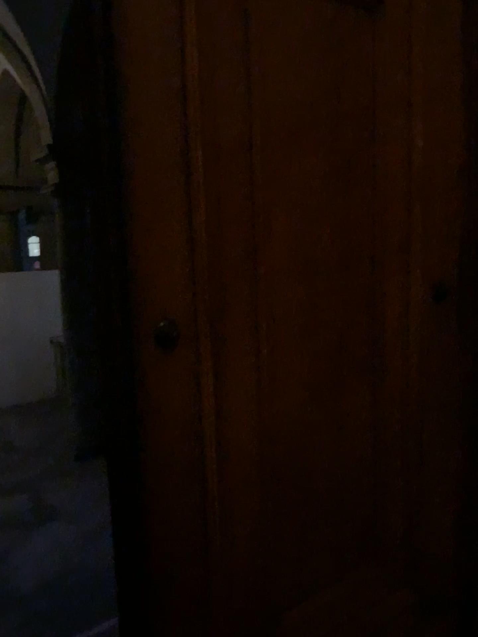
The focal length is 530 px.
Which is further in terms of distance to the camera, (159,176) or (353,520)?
(353,520)

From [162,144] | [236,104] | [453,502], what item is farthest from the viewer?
[453,502]

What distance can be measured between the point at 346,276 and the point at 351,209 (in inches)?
7.3

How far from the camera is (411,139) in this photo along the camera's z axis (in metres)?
1.58

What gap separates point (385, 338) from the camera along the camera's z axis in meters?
1.60

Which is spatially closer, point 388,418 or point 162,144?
point 162,144

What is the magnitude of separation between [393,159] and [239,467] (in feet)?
3.19

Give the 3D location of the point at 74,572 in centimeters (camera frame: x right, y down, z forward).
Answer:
(-122, 194, 395)

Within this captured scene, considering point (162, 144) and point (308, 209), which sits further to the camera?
point (308, 209)

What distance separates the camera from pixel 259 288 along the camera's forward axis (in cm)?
129

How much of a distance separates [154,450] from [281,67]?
3.09 ft

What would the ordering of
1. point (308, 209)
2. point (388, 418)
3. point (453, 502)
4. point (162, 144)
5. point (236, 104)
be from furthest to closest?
point (453, 502)
point (388, 418)
point (308, 209)
point (236, 104)
point (162, 144)

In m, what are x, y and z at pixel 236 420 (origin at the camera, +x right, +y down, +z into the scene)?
(0.00, 0.26, 1.28)

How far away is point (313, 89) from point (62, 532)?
435cm

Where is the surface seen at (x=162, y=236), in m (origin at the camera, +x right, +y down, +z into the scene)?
(-0.16, -0.16, 1.11)

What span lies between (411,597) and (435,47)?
1748 mm

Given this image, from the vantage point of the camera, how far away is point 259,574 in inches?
54.1

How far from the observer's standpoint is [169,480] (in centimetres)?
117

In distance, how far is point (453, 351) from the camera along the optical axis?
183cm

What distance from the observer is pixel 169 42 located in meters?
1.08

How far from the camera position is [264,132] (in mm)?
1266

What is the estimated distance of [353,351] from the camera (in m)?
1.53

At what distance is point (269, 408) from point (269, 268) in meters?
0.35
